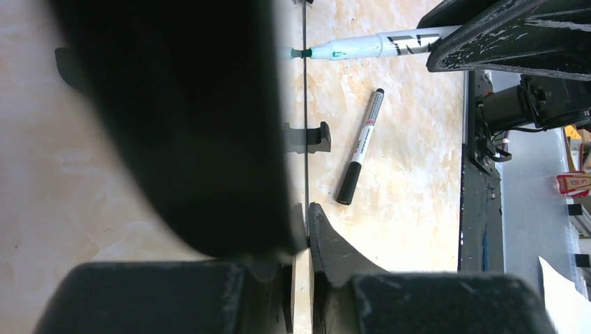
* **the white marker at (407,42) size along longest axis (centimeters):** 6.1
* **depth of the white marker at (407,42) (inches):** 4.9
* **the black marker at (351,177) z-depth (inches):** 10.3
